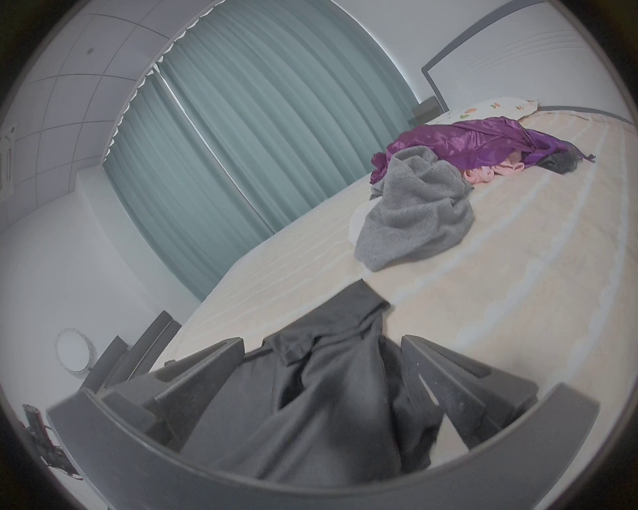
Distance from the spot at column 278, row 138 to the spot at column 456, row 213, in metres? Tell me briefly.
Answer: Best guess: 1.45 m.
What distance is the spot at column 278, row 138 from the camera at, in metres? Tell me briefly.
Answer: Roughly 1.20 m.
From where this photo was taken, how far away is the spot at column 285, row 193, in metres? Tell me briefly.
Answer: Approximately 1.41 m.
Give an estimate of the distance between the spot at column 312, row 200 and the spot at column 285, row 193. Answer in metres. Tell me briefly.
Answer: Around 0.24 m.
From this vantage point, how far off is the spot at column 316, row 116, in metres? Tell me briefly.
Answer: I'd estimate 1.11 m.
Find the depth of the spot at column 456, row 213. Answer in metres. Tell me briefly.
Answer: Somewhere near 0.16 m.
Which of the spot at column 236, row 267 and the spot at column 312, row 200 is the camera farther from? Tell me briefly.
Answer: The spot at column 312, row 200 sits farther back.
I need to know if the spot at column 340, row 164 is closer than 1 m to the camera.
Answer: no
